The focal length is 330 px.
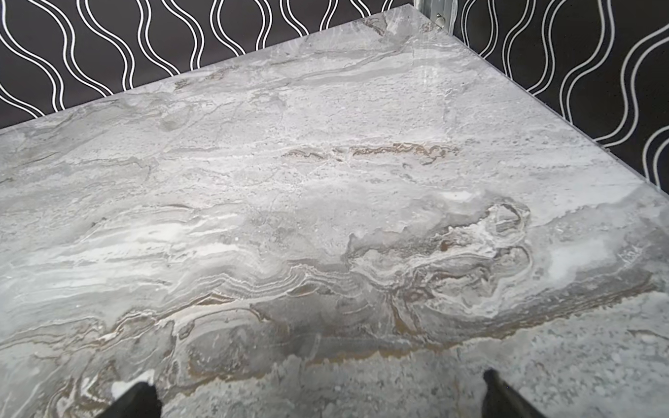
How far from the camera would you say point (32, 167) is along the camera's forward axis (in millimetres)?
284

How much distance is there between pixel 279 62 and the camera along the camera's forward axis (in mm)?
349

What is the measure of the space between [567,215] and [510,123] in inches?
3.28

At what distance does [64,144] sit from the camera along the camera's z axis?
0.991ft

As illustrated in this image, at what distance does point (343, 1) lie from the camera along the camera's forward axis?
1.347ft

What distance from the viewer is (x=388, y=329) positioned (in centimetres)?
16.1

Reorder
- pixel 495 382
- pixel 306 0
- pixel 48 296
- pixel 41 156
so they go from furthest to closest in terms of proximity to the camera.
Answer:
pixel 306 0
pixel 41 156
pixel 48 296
pixel 495 382

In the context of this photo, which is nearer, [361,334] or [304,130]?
[361,334]

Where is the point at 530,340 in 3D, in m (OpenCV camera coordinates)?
(0.087, 0.055, 0.151)

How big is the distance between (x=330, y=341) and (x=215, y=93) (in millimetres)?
262

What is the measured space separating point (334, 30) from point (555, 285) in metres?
0.333

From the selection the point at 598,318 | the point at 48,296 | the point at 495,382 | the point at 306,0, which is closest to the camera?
the point at 495,382

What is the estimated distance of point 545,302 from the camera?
0.161m

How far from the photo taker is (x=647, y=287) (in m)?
0.162

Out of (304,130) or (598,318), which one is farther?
(304,130)

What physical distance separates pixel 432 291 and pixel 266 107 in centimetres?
21.0

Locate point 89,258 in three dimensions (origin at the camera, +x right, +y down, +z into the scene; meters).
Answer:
(-0.160, 0.030, 0.210)

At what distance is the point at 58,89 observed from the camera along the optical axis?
36.0 cm

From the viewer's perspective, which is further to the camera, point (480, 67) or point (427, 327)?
point (480, 67)

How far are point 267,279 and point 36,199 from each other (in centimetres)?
21.6

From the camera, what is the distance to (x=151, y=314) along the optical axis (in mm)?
179

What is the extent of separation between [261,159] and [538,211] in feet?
0.613

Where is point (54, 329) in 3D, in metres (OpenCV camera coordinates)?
(-0.158, 0.063, 0.180)
